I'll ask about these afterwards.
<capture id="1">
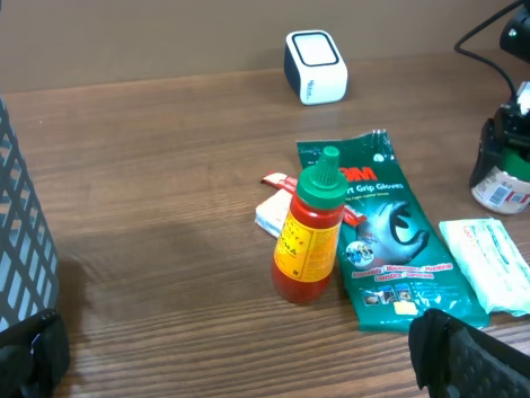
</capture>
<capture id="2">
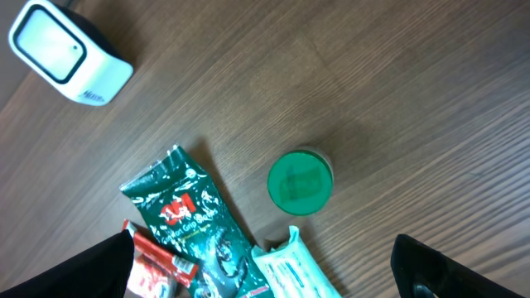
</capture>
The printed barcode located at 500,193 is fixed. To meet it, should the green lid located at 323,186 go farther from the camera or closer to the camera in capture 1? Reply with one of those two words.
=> Farther.
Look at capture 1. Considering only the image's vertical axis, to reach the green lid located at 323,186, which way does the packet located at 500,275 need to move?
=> Up.
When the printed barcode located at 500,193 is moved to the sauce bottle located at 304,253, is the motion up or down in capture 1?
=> Down.
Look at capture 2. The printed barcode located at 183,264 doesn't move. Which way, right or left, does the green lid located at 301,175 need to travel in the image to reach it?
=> Left.
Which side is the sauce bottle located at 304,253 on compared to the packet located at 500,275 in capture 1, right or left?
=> Left.
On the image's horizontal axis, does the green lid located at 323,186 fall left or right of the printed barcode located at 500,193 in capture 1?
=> Left.
